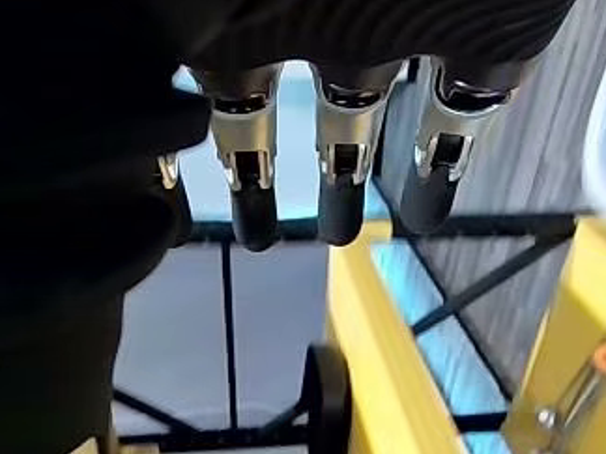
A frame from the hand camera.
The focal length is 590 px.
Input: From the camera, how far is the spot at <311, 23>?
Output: 0.087 metres
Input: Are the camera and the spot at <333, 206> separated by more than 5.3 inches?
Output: yes
